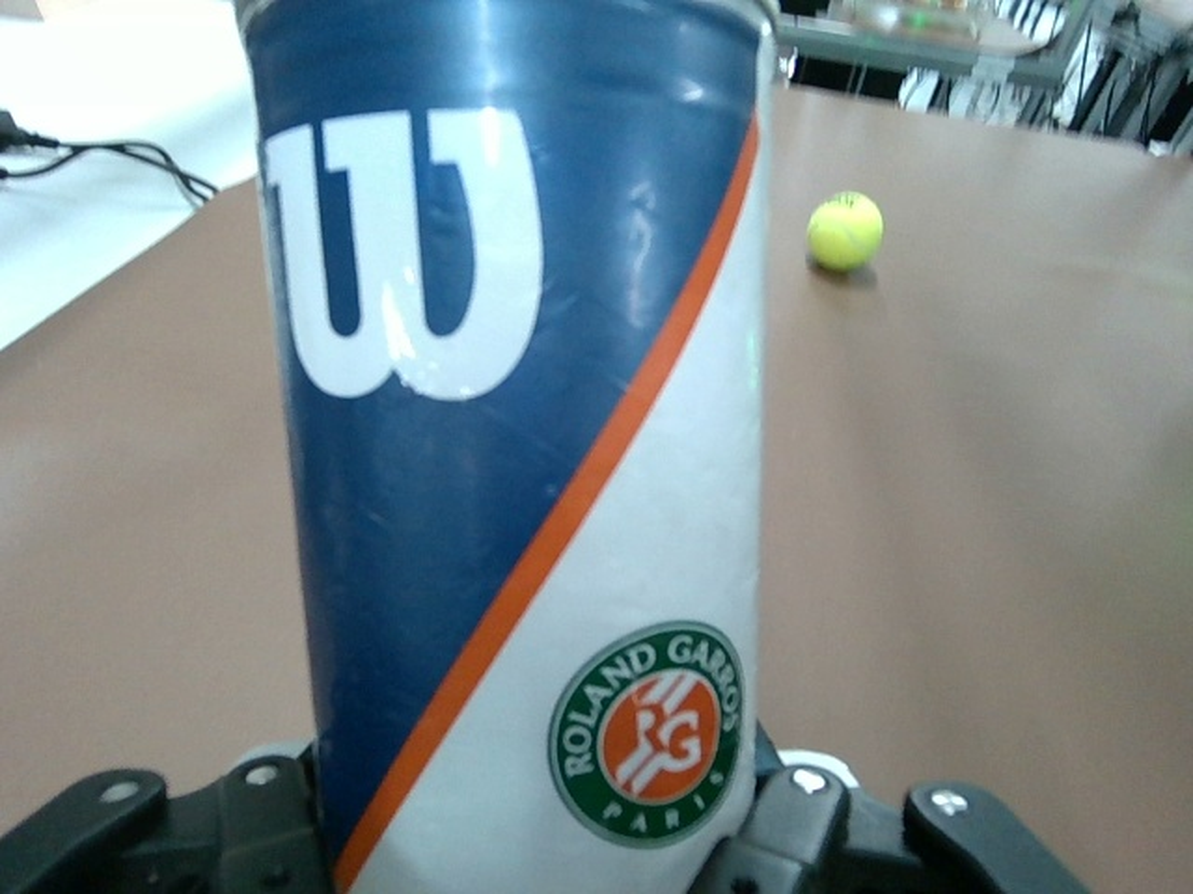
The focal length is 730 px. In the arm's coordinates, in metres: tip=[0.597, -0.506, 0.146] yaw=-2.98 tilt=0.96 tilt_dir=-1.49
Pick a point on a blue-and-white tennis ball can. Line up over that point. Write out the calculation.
Blue-and-white tennis ball can: pixel (513, 449)
Where the gripper would land: (556, 728)
Gap right in the image ≈ -0.009 m
Gap up in the image ≈ -0.026 m (measured in the arm's xy plane; from this camera angle, the point appears above the landing spot)
Image right, in the arm's axes = (cos(yaw), sin(yaw)) = (cos(-2.98), sin(-2.98)) = (-0.987, -0.161)
Image up, in the arm's axes = (-sin(yaw), cos(yaw)) = (0.161, -0.987)
Move = gap right · image right + gap up · image up = -0.009 · (-0.987, -0.161) + (-0.026) · (0.161, -0.987) = (0.005, 0.027) m
Target = tip + move = (0.597, -0.506) + (0.005, 0.027) = (0.602, -0.479) m
Length of the move = √(0.005² + 0.027²) = 0.027 m
Lined up before moving (within 0.02 m)? 0.027 ≥ 0.02, so no
